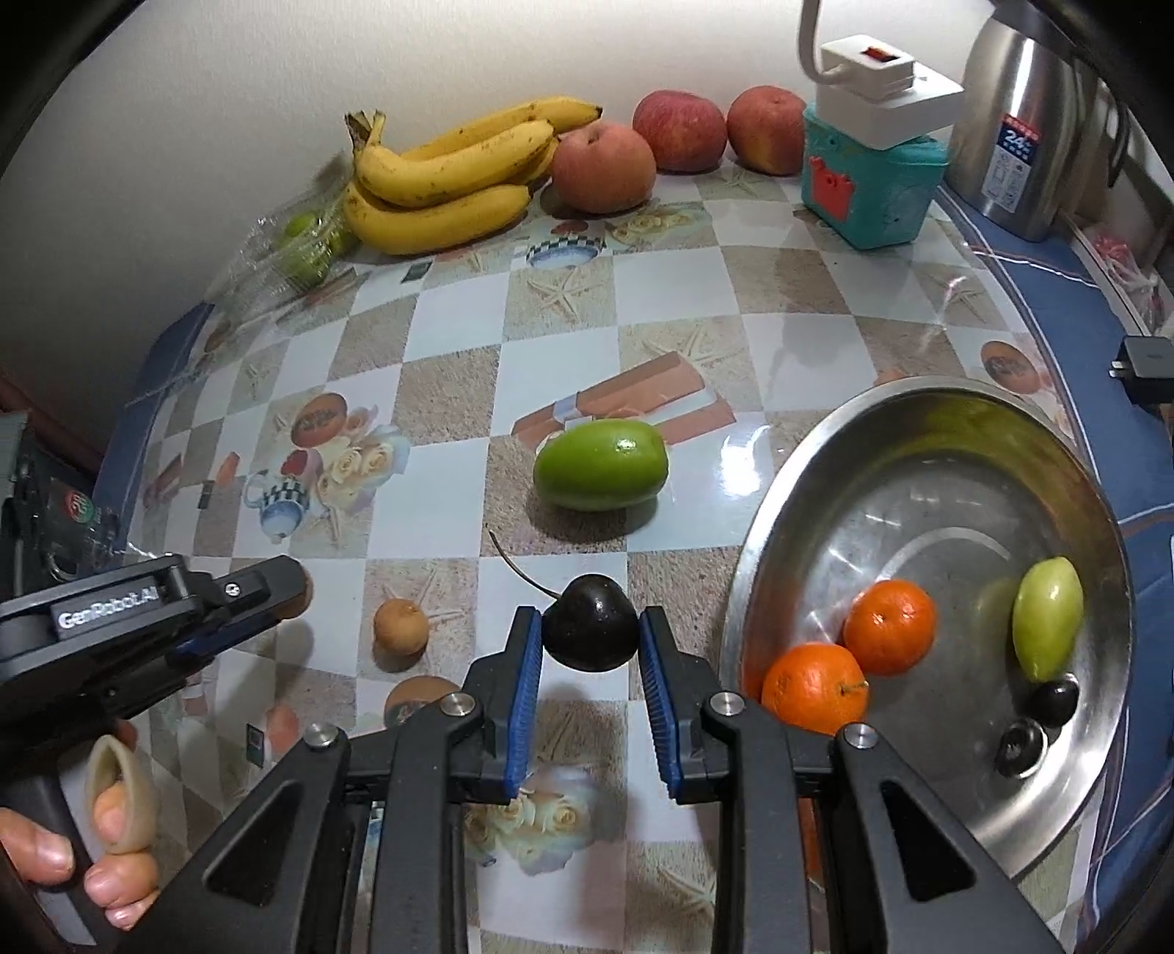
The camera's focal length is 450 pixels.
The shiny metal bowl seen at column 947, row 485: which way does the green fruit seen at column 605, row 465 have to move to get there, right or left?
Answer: Right.
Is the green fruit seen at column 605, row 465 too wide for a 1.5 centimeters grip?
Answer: Yes.
